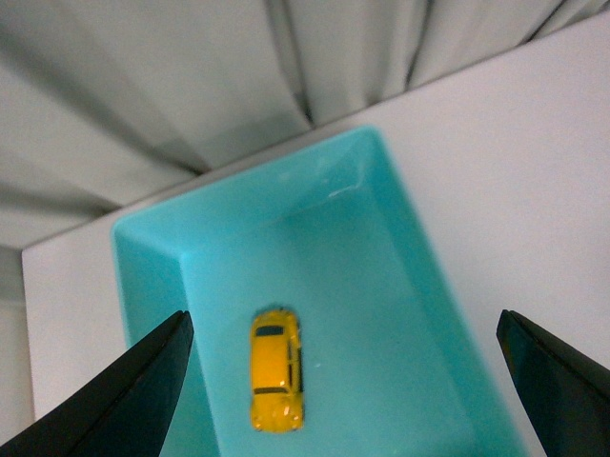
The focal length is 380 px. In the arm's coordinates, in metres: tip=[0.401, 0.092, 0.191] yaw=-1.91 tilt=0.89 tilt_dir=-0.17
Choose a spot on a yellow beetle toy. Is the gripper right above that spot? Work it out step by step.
Yellow beetle toy: pixel (277, 384)
Spot straight below the gripper: (366, 355)
Gap right in the picture ≈ -0.073 m
Gap up in the picture ≈ -0.025 m
Picture right, in the arm's axes = (cos(yaw), sin(yaw)) = (cos(-1.91), sin(-1.91)) = (-0.333, -0.943)
Picture up, in the arm's axes = (-sin(yaw), cos(yaw)) = (0.943, -0.333)
Move = gap right * picture right + gap up * picture up = -0.073 * (-0.333, -0.943) + (-0.025) * (0.943, -0.333) = (0.001, 0.077) m
Goal = tip + move = (0.401, 0.092) + (0.001, 0.077) = (0.402, 0.169) m
Length of the move = sqrt(0.001^2 + 0.077^2) = 0.077 m
Lined up (within 0.02 m)? 0.077 >= 0.02, so no
